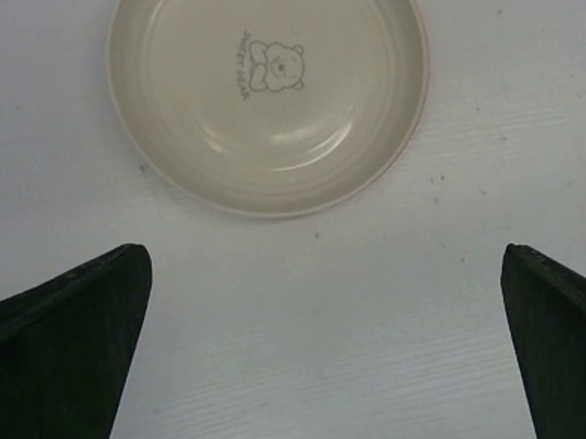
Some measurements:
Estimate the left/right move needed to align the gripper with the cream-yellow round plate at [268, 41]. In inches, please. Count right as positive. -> -1.8
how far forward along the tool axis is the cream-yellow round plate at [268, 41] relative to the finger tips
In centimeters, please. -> 24.4
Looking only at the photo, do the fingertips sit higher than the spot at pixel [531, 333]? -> yes
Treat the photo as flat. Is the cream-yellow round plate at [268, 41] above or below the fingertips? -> above
